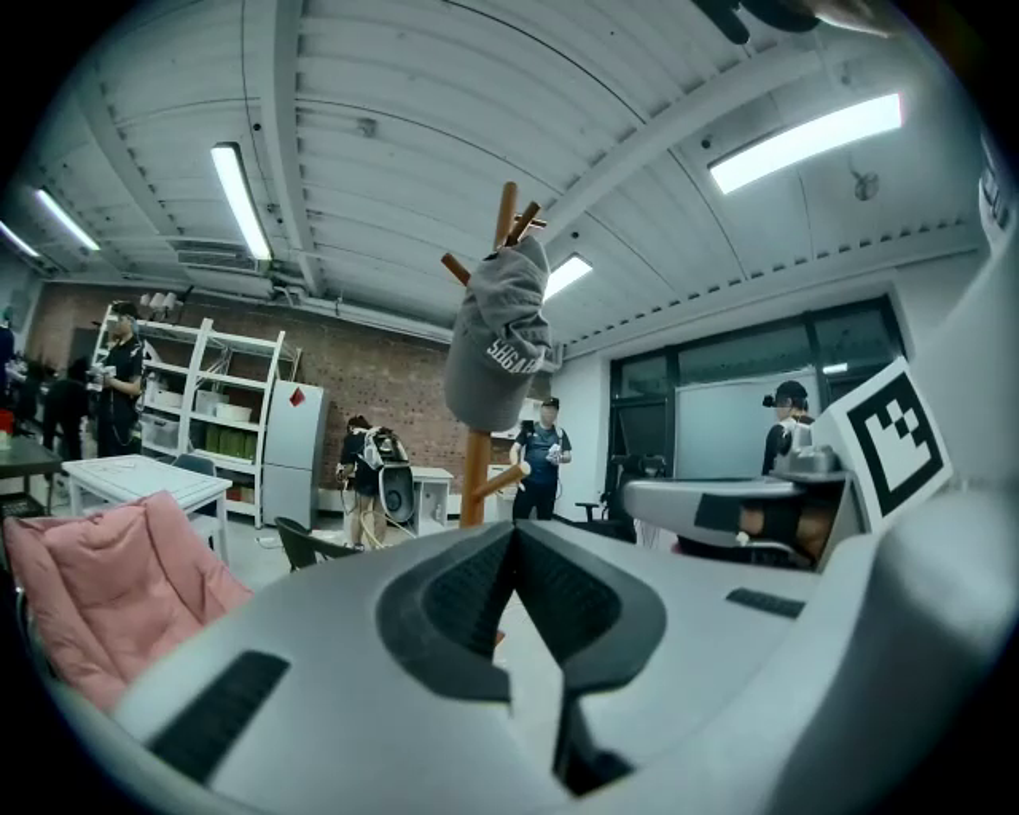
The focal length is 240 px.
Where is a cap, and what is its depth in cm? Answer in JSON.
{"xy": [500, 331], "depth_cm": 23.9}
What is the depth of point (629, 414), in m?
3.202
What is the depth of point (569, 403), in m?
3.742
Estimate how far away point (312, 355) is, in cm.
236.2
